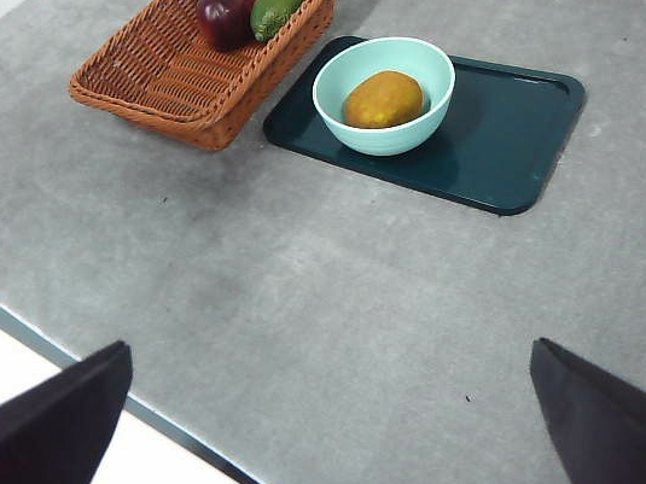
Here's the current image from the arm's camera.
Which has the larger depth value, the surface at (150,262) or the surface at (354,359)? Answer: surface at (150,262)
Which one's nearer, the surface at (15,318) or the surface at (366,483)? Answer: surface at (366,483)
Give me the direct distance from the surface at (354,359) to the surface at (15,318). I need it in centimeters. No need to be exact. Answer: 29
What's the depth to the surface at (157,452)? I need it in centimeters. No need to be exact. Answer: 37
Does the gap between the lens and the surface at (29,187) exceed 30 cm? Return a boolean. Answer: true
